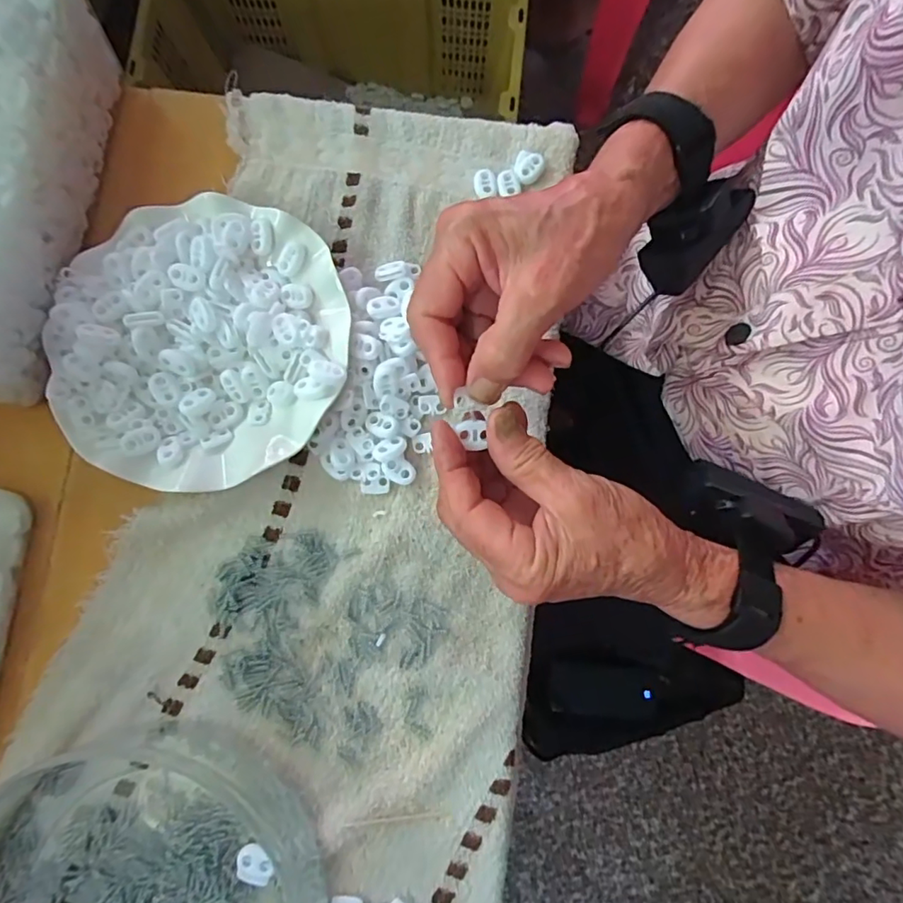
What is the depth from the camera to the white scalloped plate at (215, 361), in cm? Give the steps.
Opposite edges: (41, 342), (349, 342)
Physical size across the view ≈ 19.1 cm
Size in the image = 349 - 41 = 308 px
Focal length ≈ 550 px
Depth = focal length * physical size / size in the image = 550 * 19.1 / 308 = 34.1 cm
